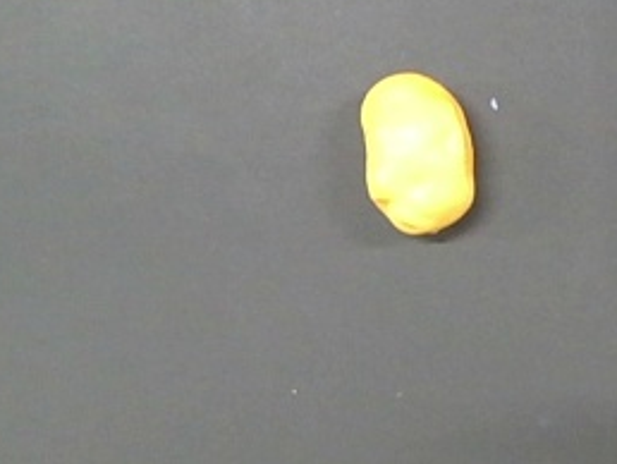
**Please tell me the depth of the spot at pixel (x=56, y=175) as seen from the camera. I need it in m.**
0.618 meters

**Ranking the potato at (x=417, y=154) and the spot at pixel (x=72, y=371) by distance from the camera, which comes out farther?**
the spot at pixel (x=72, y=371)

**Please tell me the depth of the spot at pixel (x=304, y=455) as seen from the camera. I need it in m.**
0.603 meters

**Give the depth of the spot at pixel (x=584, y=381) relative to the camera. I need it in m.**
0.567 meters

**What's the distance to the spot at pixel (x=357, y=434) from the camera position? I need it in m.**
0.596 meters

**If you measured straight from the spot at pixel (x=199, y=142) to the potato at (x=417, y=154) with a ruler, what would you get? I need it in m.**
0.147 meters

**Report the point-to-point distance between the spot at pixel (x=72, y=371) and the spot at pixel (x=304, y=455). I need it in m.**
0.158 meters

